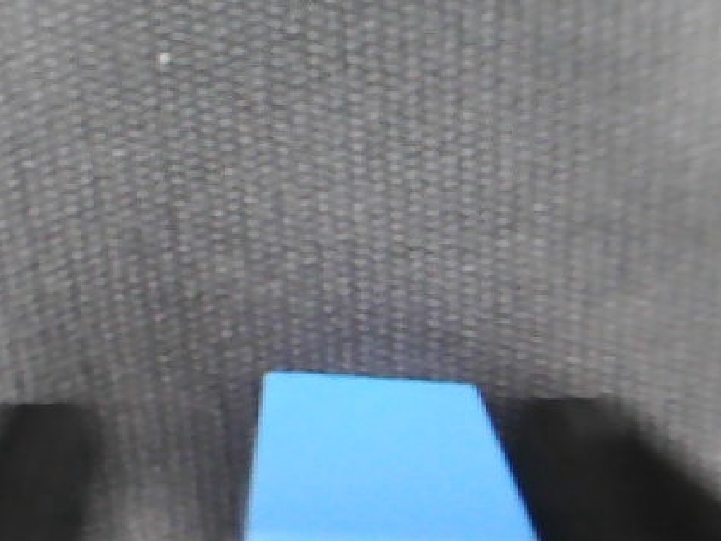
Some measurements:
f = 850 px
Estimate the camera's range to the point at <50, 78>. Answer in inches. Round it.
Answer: 4
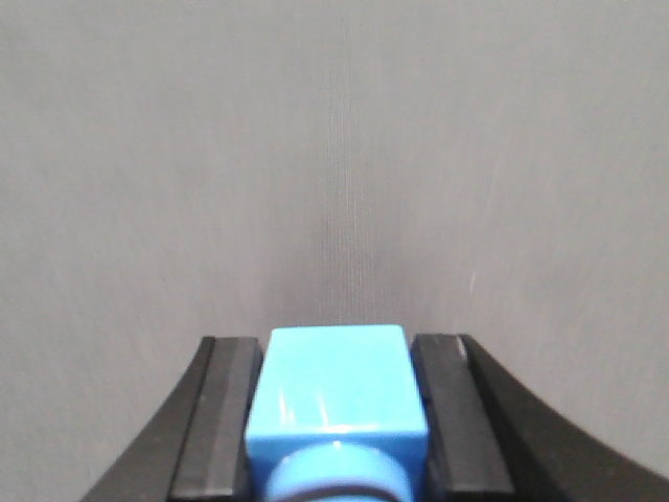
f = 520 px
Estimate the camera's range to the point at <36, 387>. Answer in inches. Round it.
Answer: 11
